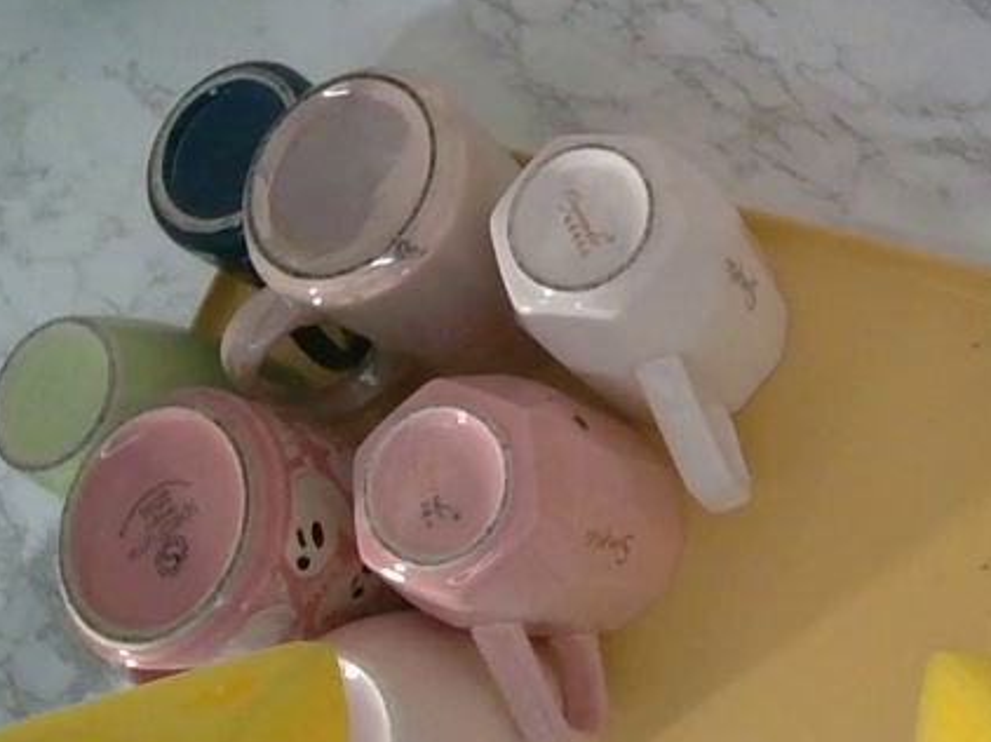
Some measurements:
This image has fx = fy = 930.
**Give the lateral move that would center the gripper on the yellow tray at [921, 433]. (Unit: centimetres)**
Right: 10.2 cm

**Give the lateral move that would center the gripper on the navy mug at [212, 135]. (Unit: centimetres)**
Left: 16.8 cm

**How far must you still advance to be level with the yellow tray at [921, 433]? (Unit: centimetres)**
21.5 cm

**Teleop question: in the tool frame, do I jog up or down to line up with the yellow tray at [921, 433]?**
Down

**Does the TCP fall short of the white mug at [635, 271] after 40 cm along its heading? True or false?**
False

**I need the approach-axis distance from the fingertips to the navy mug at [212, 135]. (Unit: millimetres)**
294 mm

